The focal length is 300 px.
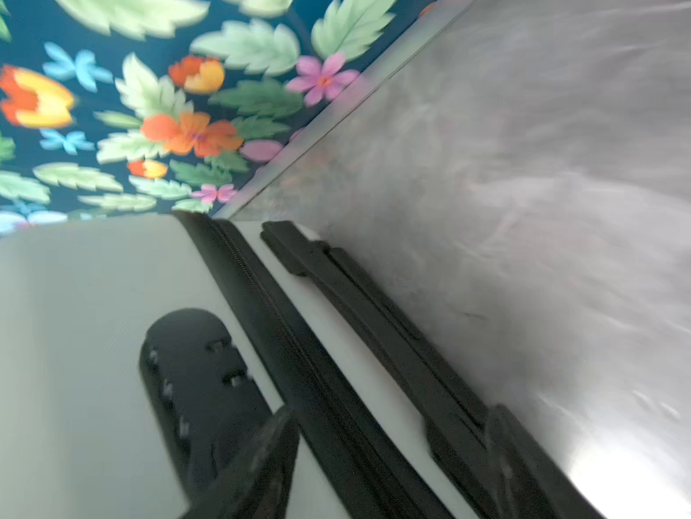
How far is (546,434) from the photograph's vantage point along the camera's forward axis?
0.17 metres

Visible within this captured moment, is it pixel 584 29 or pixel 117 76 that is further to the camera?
pixel 117 76

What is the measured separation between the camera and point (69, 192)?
373 millimetres

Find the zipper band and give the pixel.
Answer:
[288,344]

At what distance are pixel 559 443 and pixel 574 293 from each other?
0.294 ft

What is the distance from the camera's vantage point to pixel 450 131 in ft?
0.64

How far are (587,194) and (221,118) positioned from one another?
304 millimetres

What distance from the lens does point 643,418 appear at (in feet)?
0.45

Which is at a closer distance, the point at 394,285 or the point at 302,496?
the point at 302,496

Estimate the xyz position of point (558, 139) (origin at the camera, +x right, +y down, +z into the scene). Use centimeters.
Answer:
(12.1, -6.3, 15.1)

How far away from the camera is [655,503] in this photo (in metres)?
0.14

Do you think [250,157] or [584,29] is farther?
[250,157]

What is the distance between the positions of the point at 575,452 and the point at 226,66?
1.135 feet

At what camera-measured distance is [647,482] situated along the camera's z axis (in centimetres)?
13.9

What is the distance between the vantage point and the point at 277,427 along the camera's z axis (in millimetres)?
83

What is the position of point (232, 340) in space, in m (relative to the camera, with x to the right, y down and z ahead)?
(-0.049, 0.034, 0.143)

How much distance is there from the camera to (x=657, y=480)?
0.14 metres

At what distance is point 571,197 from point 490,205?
1.78 inches
